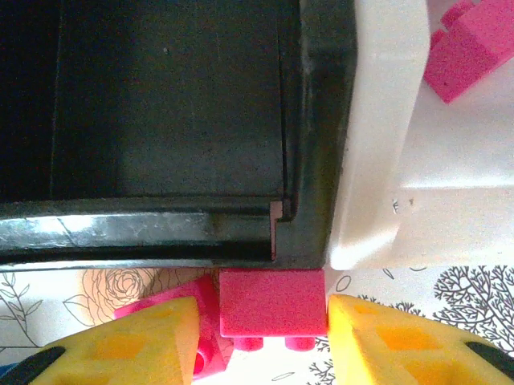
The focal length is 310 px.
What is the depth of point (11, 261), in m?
0.10
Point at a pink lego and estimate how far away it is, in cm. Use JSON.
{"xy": [263, 302], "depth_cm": 9.4}
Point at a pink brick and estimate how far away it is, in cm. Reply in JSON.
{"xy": [214, 348], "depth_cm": 10.3}
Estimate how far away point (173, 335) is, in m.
0.07
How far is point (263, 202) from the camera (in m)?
0.08
